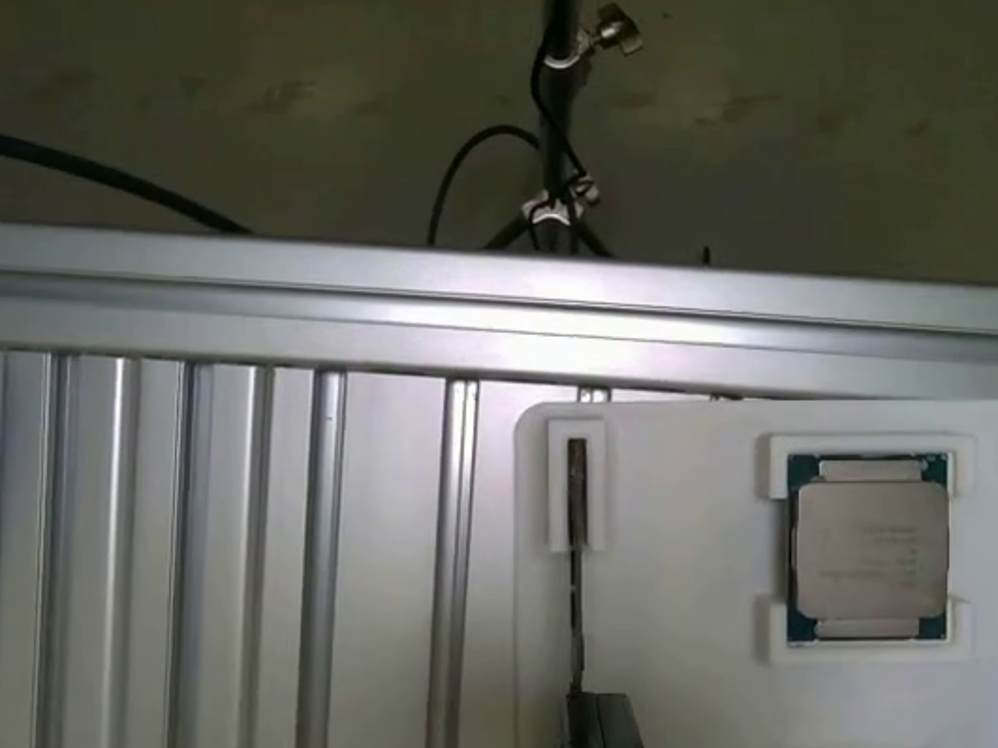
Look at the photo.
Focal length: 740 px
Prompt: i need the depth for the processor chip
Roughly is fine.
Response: Roughly 20 cm.

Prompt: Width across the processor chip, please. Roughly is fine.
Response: Roughly 4 cm.

